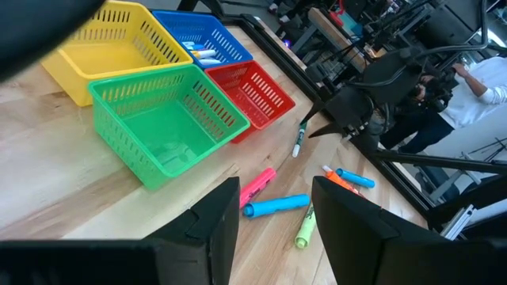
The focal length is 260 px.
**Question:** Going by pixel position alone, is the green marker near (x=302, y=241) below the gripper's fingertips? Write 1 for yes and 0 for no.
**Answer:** 1.

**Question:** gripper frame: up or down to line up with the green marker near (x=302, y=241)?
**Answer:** Go down.

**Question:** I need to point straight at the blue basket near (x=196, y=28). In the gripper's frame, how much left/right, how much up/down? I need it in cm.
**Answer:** Shift 11.9cm to the left and 9.6cm up.

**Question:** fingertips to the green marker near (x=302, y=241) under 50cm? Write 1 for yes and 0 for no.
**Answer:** 1

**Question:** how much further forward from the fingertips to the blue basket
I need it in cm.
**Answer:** 40.9cm forward.

